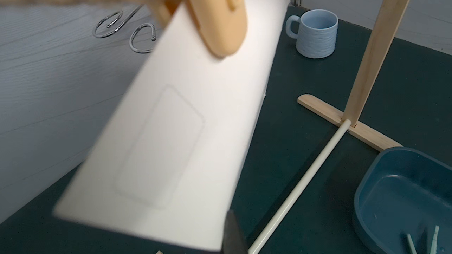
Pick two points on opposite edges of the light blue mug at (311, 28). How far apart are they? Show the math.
True size ~ 12.2 cm
Endpoints: (311, 10), (311, 58)
Apparent size = 58 - 10 = 48 px
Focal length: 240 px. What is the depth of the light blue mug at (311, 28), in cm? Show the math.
Distance = focal length * true size / apparent size = 240 * 12.2 / 48 = 61.0 cm
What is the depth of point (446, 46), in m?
0.625
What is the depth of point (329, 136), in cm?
48.3
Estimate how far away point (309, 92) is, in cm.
56.5
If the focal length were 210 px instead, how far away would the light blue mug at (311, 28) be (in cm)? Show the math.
Distance = focal length * true size / apparent size = 210 * 12.2 / 48 = 53.4 cm
